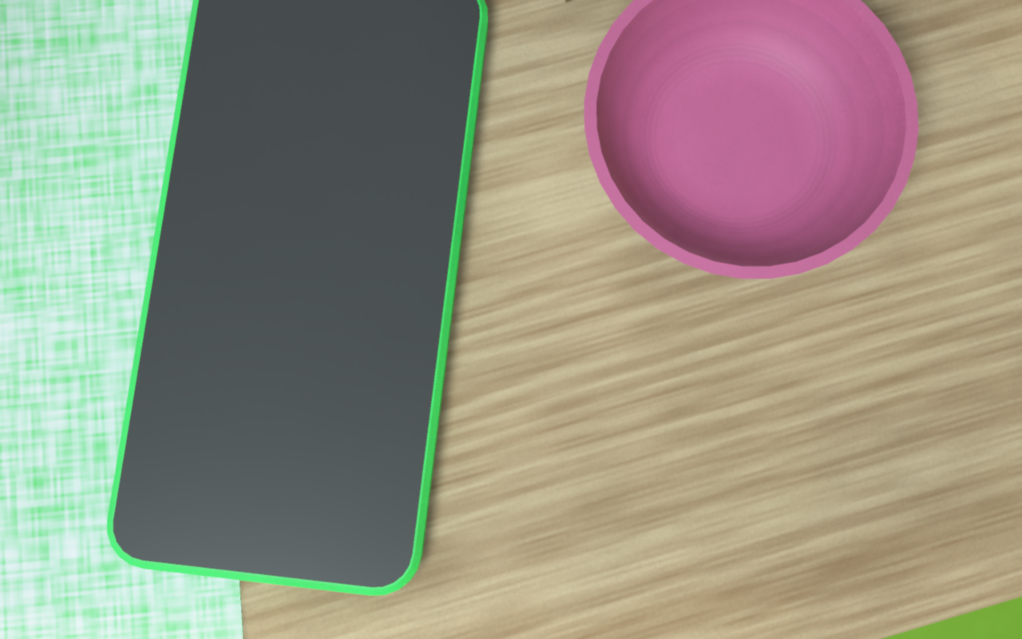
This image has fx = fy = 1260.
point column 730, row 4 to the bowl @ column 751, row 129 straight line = 0.032 m
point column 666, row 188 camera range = 0.319 m
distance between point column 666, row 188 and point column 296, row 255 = 0.095 m
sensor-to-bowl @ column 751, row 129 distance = 0.323 m
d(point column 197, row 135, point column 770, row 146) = 0.146 m
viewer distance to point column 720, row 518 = 0.311 m
